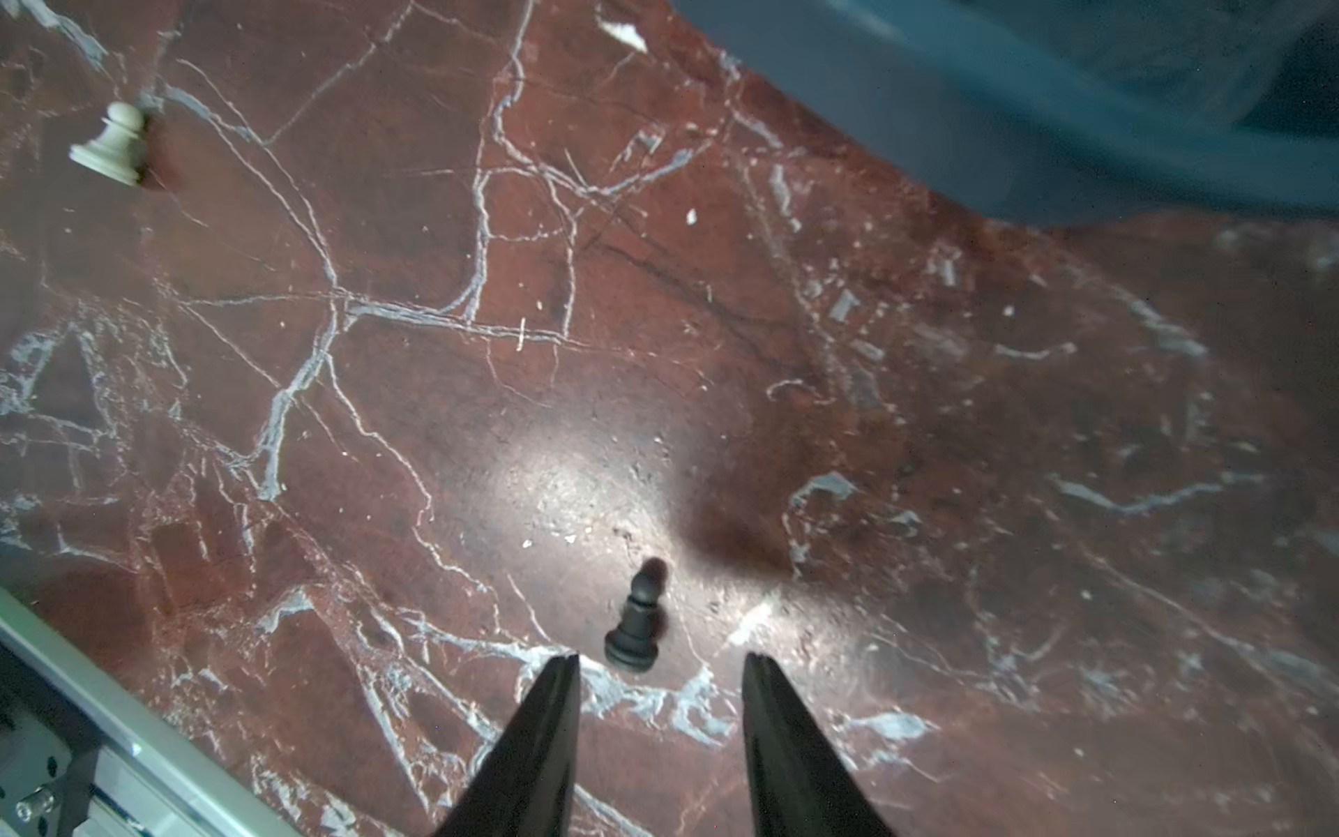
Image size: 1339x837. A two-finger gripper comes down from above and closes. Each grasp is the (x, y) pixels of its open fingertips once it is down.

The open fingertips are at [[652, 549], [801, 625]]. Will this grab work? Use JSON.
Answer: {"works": false, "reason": "misses"}

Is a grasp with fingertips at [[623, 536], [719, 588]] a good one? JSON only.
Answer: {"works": false, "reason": "slips"}

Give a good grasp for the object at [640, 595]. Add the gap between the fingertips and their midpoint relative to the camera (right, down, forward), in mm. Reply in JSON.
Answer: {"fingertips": [[548, 633], [741, 606]], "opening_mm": 61, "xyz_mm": [-5, 57, 138]}

